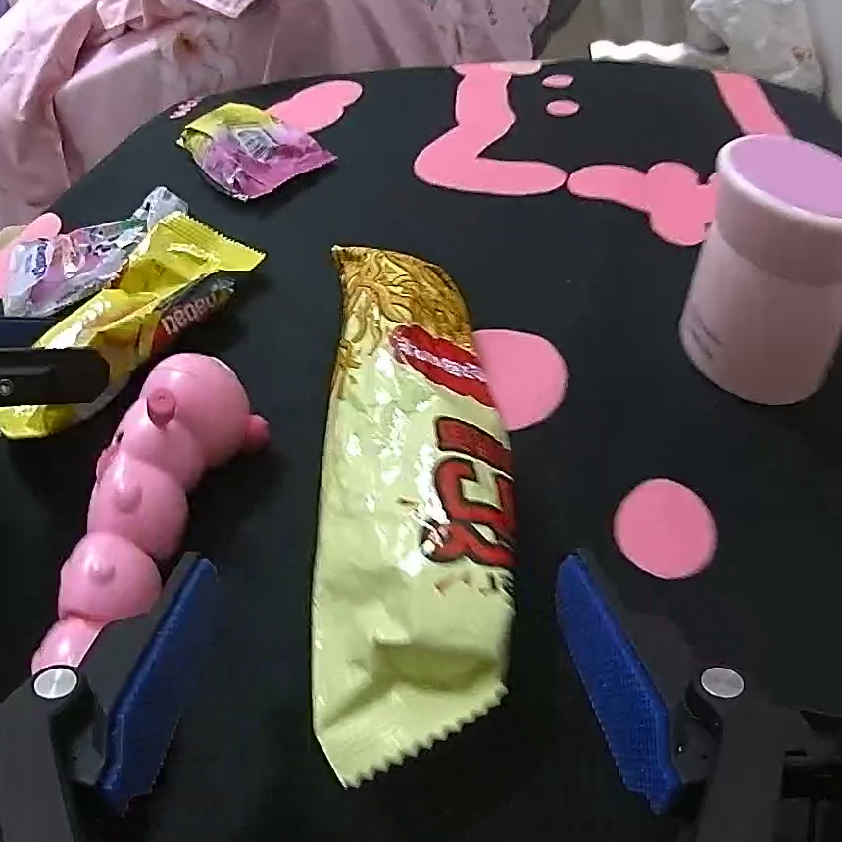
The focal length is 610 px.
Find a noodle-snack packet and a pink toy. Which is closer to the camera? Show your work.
Noodle-snack packet: pixel (418, 495), depth ≈ 12.2 cm
Pink toy: pixel (148, 495), depth ≈ 14.7 cm
Depths: 12.2 < 14.7
Answer: noodle-snack packet
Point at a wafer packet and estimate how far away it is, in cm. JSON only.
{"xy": [148, 329], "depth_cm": 21.3}
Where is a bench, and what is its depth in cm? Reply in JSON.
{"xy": [825, 632], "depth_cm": 11.2}
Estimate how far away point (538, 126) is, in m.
0.298
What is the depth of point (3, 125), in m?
0.552
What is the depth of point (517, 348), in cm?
19.2
